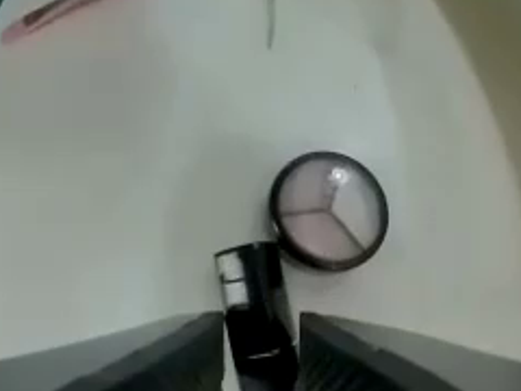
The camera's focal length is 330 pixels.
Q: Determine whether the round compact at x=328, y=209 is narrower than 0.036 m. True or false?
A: False
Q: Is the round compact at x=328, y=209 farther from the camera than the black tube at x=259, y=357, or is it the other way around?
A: The round compact
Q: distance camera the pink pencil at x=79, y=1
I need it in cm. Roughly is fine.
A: About 19 cm
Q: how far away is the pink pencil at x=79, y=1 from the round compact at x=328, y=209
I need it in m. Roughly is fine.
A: About 0.20 m
